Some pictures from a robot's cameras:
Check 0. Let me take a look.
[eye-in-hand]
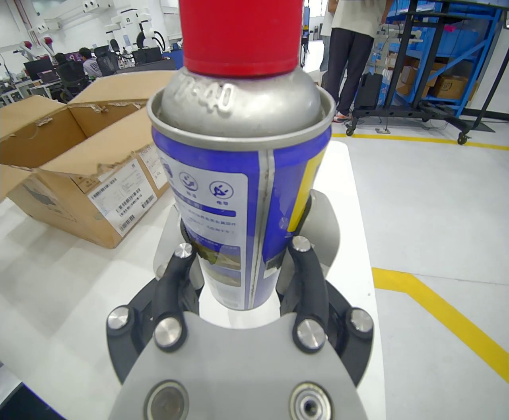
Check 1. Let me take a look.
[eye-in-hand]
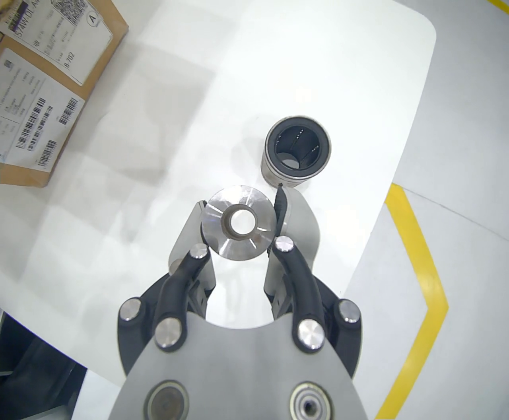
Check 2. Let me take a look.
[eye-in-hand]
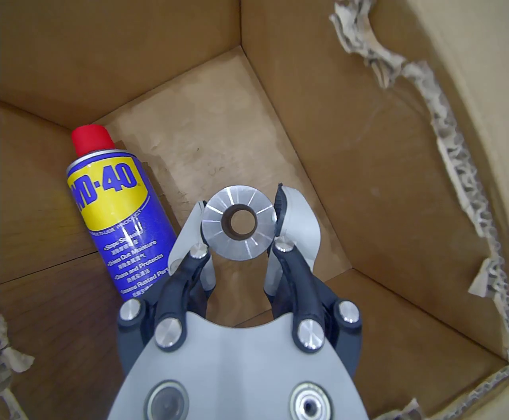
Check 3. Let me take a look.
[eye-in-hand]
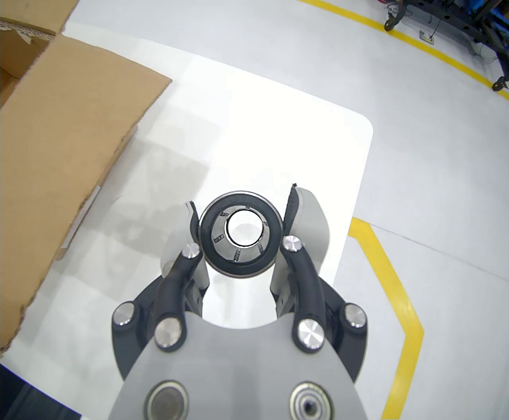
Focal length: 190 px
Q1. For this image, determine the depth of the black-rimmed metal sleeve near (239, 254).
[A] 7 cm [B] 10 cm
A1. B

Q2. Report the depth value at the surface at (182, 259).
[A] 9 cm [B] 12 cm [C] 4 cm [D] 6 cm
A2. A

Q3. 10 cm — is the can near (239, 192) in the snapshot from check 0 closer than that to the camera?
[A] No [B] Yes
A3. B

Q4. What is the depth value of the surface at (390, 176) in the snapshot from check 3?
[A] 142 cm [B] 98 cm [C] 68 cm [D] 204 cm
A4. B

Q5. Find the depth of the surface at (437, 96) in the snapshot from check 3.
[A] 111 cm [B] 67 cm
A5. A

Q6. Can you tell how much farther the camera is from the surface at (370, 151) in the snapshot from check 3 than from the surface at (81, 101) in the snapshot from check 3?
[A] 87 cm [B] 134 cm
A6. A

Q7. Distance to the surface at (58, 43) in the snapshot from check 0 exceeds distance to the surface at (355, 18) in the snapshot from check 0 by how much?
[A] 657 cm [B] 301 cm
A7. B

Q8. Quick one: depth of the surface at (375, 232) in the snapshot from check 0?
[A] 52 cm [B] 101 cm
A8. B

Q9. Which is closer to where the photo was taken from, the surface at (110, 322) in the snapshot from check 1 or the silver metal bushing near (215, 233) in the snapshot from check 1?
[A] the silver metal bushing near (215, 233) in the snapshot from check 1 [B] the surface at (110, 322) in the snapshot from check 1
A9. A

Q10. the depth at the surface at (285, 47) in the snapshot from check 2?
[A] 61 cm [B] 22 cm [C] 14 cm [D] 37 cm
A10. C

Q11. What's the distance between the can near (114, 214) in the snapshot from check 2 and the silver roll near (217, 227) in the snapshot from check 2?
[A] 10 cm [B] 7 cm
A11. A

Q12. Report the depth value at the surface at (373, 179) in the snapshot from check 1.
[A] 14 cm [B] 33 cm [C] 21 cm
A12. C

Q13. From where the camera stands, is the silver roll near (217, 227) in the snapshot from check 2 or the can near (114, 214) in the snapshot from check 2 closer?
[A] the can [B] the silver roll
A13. B

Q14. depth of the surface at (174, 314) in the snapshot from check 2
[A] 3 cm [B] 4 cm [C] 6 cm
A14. C

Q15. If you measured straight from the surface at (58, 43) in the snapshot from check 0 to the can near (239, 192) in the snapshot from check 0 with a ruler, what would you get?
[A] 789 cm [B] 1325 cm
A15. A

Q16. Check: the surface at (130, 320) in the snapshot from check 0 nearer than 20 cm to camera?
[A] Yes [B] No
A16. A

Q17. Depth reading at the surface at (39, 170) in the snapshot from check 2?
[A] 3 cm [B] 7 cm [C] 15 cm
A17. C

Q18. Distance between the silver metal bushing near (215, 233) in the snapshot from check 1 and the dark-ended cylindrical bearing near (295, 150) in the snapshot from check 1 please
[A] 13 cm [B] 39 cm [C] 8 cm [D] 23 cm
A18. A

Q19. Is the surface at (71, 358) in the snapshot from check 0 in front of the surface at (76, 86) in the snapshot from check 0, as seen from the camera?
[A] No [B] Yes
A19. B

